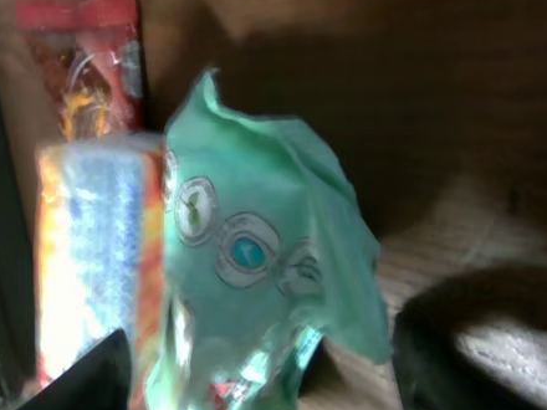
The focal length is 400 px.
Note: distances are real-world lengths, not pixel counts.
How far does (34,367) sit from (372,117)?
1.283ft

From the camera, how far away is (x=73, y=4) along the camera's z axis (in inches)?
5.61

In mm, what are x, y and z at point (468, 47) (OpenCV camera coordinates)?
(34, -27, 72)

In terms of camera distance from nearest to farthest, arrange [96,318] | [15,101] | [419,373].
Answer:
[419,373] < [96,318] < [15,101]

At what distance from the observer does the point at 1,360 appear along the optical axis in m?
0.32

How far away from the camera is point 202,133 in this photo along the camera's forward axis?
8.6cm

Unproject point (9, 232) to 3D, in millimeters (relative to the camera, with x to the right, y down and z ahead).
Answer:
(-211, 22, 308)

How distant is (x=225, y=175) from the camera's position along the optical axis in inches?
3.04

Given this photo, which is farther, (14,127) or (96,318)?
(14,127)

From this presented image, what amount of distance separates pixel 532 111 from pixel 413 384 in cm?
5.3

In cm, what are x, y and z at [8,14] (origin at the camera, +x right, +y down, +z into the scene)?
(-15.4, -11.1, 22.5)

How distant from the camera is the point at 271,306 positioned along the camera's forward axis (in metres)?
0.07

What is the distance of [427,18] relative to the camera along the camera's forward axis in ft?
0.25

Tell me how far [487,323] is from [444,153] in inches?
1.39

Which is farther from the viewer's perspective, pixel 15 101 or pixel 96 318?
pixel 15 101

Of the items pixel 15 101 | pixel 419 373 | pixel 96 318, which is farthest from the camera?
pixel 15 101

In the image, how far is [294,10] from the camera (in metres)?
0.09

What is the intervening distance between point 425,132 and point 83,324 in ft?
0.29

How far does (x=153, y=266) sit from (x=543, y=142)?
0.271 ft

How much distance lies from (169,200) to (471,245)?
62mm

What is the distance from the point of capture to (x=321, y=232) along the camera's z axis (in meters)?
0.07

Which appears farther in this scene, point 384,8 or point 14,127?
point 14,127

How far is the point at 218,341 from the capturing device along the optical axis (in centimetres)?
8.0
